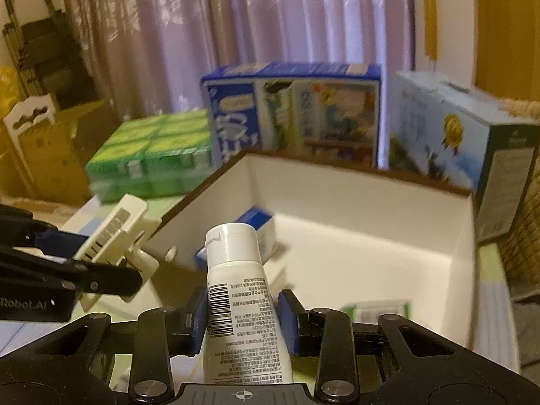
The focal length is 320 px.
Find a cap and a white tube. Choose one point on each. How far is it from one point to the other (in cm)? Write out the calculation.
Cap: pixel (231, 241), depth ~ 14.4 cm
White tube: pixel (245, 350), depth ~ 11.9 cm
Offset across the image ~ 4.2 cm
Depth offset = 14.4 - 11.9 = 2.5 cm
Total distance = sqrt(offset across the image**2 + depth offset**2) = sqrt(4.2**2 + 2.5**2) = 4.9 cm
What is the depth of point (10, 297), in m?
0.102
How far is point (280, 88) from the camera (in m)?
0.439
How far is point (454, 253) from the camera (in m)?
0.380
